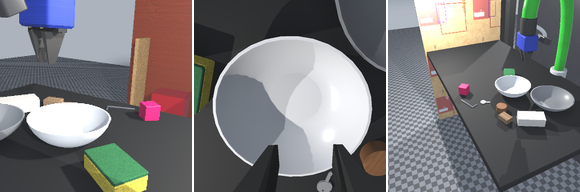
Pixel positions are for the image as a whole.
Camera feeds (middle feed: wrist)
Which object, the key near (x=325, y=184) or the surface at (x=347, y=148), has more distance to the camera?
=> The key near (x=325, y=184).
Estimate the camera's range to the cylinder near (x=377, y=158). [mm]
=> 262 mm.
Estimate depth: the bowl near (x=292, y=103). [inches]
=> 10.1 in.
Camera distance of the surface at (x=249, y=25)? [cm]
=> 22.6 cm.
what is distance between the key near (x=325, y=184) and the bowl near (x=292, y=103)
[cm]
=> 14.6 cm.
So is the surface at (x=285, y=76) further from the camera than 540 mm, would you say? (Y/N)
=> N.
